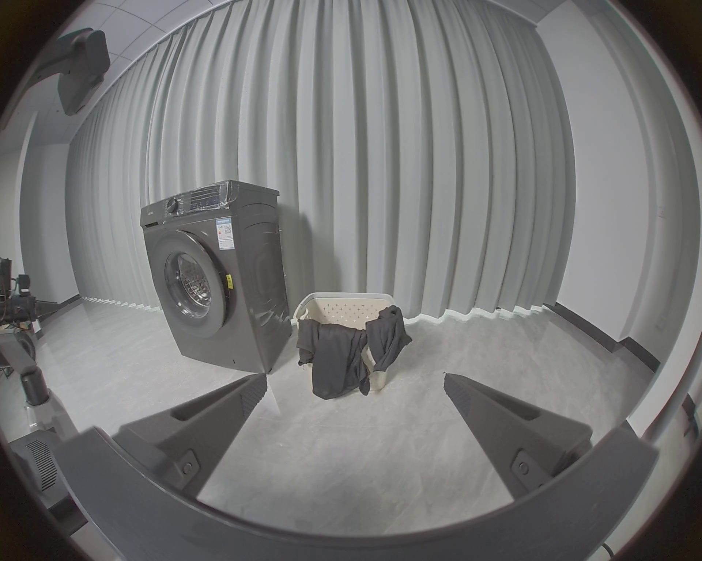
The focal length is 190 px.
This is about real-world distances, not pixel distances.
[INFO] line length the spot at pixel [210, 202] to the spot at pixel [523, 271]: 184.6 centimeters
[INFO] the spot at pixel [347, 354] camera distance: 60.8 centimeters
[INFO] the spot at pixel [210, 202] z-depth: 53.3 centimeters
